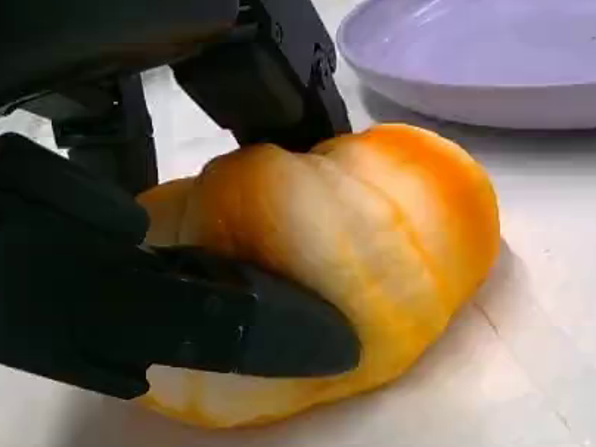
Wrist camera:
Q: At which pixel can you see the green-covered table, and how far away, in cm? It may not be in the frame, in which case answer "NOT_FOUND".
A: NOT_FOUND
Q: I want to know how far pixel x=130, y=298 is from pixel x=393, y=233.
A: 5.5 cm
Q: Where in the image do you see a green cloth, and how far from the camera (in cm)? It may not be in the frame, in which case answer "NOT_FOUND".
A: NOT_FOUND
Q: How far off is pixel x=96, y=410 from whoever took this picture?
A: 14.3 cm
Q: Using depth, how far is pixel x=543, y=96 from the bread located at x=337, y=258? It may not be in the frame, in which case answer "NOT_FOUND".
A: 9.8 cm
